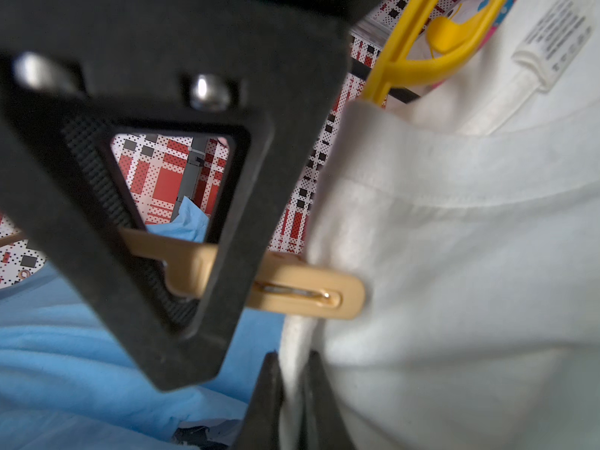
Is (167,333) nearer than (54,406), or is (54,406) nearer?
(167,333)

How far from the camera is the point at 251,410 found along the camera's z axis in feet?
0.22

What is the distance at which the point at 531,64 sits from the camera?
3.24 inches

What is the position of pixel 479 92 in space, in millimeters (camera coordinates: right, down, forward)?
(58, -41, 85)

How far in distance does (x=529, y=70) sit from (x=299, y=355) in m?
0.11

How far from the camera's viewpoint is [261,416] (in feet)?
0.21

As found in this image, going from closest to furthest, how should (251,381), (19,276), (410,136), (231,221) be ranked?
1. (231,221)
2. (410,136)
3. (251,381)
4. (19,276)

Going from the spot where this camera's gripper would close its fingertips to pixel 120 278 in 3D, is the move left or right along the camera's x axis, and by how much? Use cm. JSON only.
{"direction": "left", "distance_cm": 3.1}

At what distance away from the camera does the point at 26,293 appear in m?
0.24

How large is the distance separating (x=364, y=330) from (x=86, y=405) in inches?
8.53

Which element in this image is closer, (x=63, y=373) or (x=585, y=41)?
(x=585, y=41)

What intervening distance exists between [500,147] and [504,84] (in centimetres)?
2.1

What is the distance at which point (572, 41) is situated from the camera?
0.08 m

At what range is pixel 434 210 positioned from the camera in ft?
0.27

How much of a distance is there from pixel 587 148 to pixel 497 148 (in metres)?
0.03

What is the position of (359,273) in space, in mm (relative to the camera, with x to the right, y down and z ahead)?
(19, 15, 84)

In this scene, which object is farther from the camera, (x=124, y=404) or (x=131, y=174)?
(x=131, y=174)

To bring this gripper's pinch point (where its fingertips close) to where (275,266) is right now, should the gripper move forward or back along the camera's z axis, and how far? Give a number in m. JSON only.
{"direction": "back", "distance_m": 0.028}

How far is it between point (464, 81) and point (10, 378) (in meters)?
0.30

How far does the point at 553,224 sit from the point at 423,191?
46mm

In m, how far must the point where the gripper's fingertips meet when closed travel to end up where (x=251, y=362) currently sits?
0.19

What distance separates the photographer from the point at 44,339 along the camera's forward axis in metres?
0.20

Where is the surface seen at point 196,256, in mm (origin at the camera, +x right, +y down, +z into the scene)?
(-25, 7, 59)

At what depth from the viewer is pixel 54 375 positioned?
0.18m

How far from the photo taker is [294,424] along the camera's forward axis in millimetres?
74

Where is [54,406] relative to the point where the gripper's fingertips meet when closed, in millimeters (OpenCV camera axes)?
(-166, 68, 73)

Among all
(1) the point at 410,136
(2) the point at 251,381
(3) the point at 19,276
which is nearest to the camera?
(1) the point at 410,136
